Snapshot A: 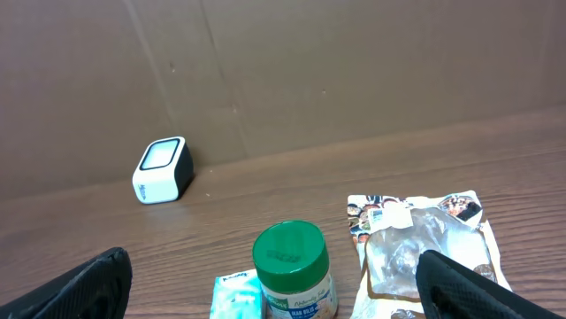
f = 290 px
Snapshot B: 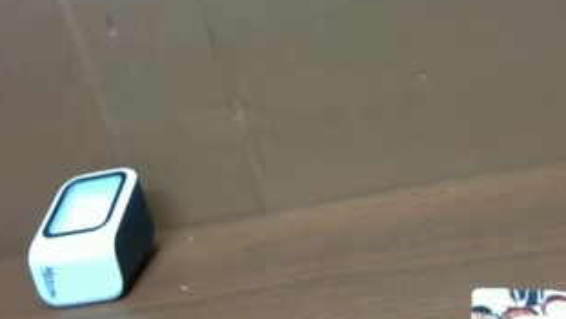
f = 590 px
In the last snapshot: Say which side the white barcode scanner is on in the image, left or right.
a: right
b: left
b: left
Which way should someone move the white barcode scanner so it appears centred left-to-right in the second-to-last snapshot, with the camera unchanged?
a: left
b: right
b: right
